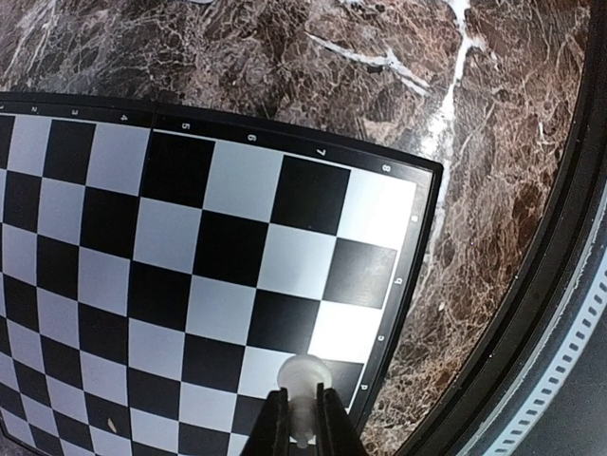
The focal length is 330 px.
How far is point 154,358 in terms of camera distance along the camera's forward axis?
15.4 centimetres

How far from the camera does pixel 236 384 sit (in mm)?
158

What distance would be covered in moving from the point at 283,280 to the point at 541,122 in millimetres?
190

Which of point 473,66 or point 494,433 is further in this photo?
point 494,433

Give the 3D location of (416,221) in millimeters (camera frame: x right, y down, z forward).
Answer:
(59, -4, 150)

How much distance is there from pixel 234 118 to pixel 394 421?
208 mm

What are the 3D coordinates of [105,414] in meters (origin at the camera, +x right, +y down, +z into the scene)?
(-0.120, 0.117, 0.159)

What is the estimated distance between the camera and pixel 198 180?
5.62 inches

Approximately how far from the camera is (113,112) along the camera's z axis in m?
0.136

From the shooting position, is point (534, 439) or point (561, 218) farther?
point (534, 439)

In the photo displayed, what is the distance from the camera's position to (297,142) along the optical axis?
143 millimetres

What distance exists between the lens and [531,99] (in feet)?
0.523

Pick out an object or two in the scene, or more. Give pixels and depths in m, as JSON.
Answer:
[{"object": "squares", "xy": [190, 238], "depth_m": 0.146}]

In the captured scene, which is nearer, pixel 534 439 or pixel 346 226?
pixel 346 226

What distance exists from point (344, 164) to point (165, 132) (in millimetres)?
84

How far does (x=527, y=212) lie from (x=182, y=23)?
0.763 feet

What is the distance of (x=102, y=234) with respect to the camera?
144 mm

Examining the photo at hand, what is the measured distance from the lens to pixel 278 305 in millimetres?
153
